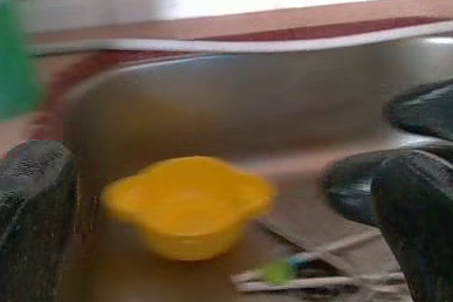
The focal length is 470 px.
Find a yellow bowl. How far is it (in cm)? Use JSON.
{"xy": [189, 204], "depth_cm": 43.6}
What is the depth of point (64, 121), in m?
0.362
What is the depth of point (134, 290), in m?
0.381
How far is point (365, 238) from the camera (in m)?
0.421
